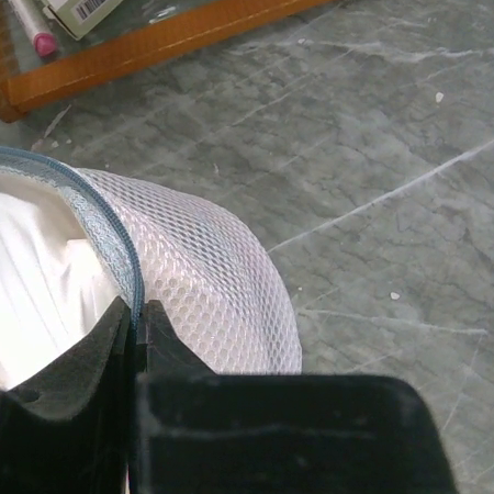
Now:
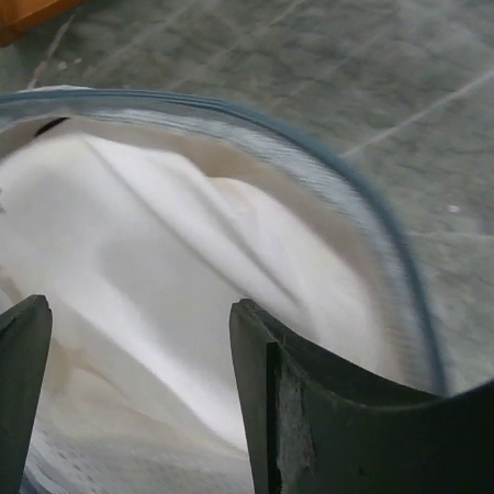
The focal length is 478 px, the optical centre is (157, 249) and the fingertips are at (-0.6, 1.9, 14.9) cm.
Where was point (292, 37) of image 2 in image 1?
[250, 136]
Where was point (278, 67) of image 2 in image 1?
[238, 159]
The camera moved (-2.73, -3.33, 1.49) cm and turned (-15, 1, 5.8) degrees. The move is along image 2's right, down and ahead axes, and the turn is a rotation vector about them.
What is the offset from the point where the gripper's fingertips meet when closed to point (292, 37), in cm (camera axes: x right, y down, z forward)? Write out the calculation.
Same point in image 1: (250, 136)
Lens distortion: small
Without the rotation = (250, 136) rotated by (15, -1, -5.8) degrees = (231, -17)
Shift in x = 231 - 292 = -61 px
Pixels from centre = 231 - 157 = 74 px
Depth = (focal length * move right - pixels from centre * move ahead) / shift = (478 * (-2.73) - 74 * 1.49) / (-61) = (-1304.94 - 110.26) / (-61) = -1415.2 / (-61) = 23.2 cm
Right of the camera = (x - centre x) * depth / focal length = (292 - 157) * 23.2 / 478 = 6.6 cm
Down from the camera = (y - centre y) * depth / focal length = (37 - 249) * 23.2 / 478 = -10.3 cm
Offset = (right, down, depth) - fingertips = (6.6, -10.3, 23.2) - (-0.6, 1.9, 14.9) = (7.2, -12.2, 8.3) cm
Between the fingers? no
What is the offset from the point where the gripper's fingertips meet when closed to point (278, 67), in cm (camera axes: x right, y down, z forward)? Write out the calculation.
Same point in image 1: (238, 159)
Lens distortion: small
Without the rotation = (238, 159) rotated by (15, -1, -5.8) degrees = (219, 12)
Shift in x = 219 - 278 = -59 px
Pixels from centre = 219 - 157 = 62 px
Depth = (focal length * move right - pixels from centre * move ahead) / shift = (478 * (-2.73) - 62 * 1.49) / (-59) = (-1304.94 - 92.38) / (-59) = -1397.32 / (-59) = 23.7 cm
Right of the camera = (x - centre x) * depth / focal length = (278 - 157) * 23.7 / 478 = 6.0 cm
Down from the camera = (y - centre y) * depth / focal length = (67 - 249) * 23.7 / 478 = -9.0 cm
Offset = (right, down, depth) - fingertips = (6.0, -9.0, 23.7) - (-0.6, 1.9, 14.9) = (6.6, -10.9, 8.8) cm
Between the fingers? no
